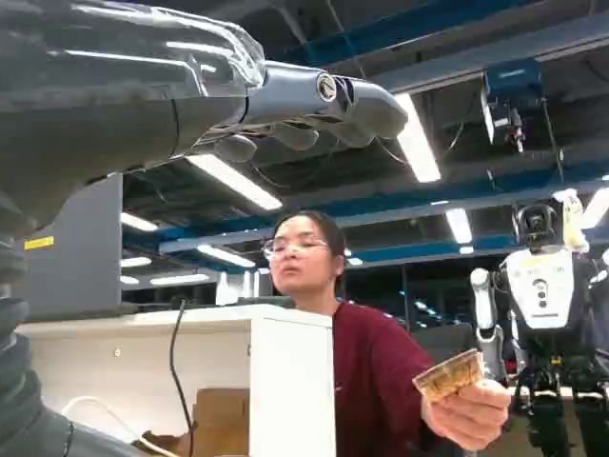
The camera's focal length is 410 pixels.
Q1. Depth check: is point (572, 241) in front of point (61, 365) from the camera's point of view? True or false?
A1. false

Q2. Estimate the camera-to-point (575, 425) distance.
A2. approximately 190 cm

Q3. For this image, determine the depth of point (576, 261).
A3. approximately 183 cm

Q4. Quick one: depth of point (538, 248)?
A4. approximately 203 cm

